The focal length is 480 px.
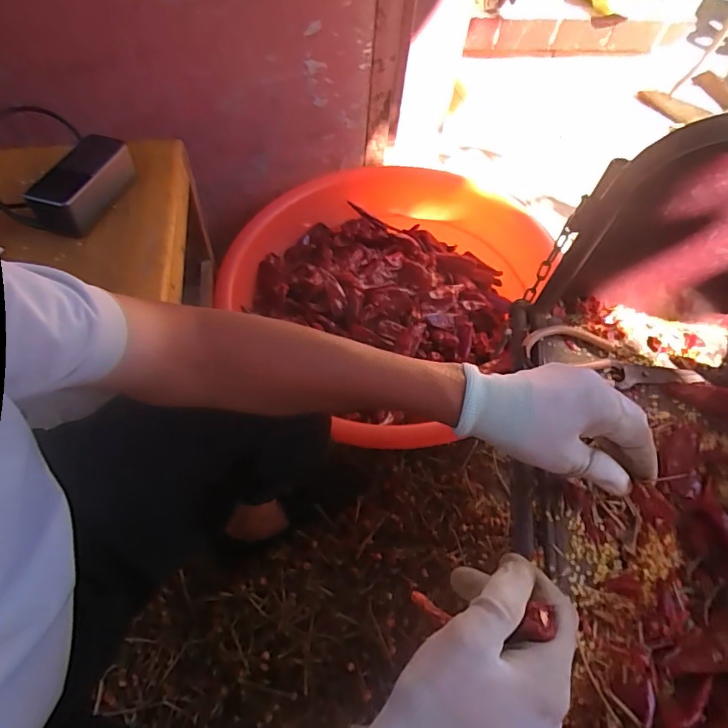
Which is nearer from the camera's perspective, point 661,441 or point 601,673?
point 601,673

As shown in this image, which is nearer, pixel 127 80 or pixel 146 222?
pixel 146 222

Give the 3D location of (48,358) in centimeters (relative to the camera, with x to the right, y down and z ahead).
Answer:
(-17.6, -0.3, 26.7)

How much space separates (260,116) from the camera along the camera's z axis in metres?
0.847

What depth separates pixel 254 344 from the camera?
359mm

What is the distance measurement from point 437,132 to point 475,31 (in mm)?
226

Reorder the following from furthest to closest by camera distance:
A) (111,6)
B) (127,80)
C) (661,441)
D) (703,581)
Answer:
(127,80)
(111,6)
(661,441)
(703,581)

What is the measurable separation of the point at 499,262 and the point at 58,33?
778 mm

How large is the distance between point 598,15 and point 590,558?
1.317m

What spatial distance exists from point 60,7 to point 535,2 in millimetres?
1013

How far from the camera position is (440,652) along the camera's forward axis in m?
0.236

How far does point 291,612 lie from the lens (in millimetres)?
671

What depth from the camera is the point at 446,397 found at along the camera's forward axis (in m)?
0.340

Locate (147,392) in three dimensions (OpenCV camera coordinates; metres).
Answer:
(-0.160, 0.021, 0.353)

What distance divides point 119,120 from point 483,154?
2.924ft

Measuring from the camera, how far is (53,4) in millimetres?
611

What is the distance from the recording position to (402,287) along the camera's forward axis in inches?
32.29

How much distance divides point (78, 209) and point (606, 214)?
542 mm

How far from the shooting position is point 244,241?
0.867 meters

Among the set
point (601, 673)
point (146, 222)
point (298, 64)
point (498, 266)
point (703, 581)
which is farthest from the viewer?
point (498, 266)

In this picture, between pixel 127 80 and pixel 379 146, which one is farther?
pixel 379 146

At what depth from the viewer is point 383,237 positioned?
960 millimetres

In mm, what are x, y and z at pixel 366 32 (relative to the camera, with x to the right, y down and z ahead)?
(4, -553, 795)
